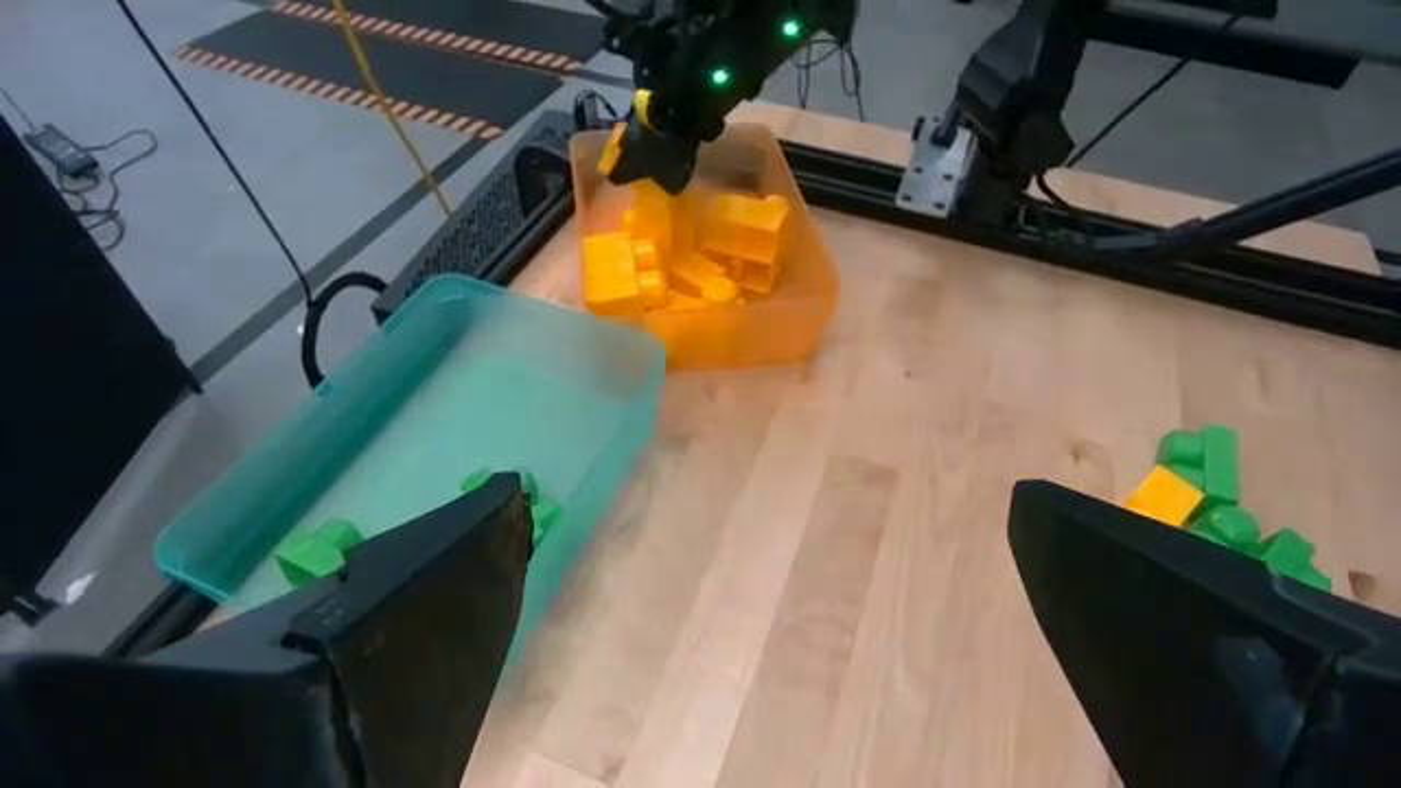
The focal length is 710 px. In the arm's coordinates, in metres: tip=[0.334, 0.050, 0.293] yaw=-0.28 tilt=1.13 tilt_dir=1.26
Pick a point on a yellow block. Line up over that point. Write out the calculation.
Yellow block: at (1165, 500)
Where the gripper would land: below the image
Offset right in the image ≈ 0.292 m
Offset up in the image ≈ 0.203 m
Image right, in the arm's axes = (cos(yaw), sin(yaw)) = (cos(-0.28), sin(-0.28)) = (0.961, -0.276)
Image up, in the arm's axes = (-sin(yaw), cos(yaw)) = (0.276, 0.961)
Move = offset right × image right + offset up × image up = 0.292 × (0.961, -0.276) + 0.203 × (0.276, 0.961) = (0.337, 0.114) m
New position = tip + move = (0.334, 0.050) + (0.337, 0.114) = (0.671, 0.164) m
Length of the move = √(0.337² + 0.114²) = 0.356 m
Lined up to begin with (within 0.02 m)? 0.356 ≥ 0.02, so no
